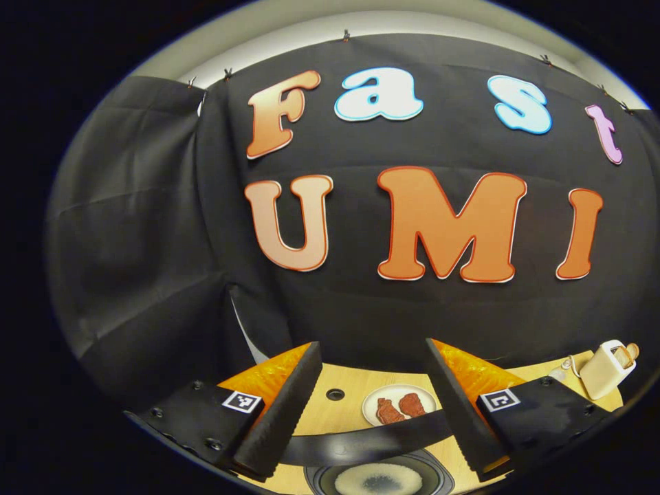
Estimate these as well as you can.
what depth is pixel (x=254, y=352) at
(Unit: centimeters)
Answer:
about 96.5 cm
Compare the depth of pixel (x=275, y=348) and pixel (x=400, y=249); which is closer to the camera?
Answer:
pixel (x=400, y=249)
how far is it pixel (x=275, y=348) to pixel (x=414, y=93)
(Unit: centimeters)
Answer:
about 128.0 cm
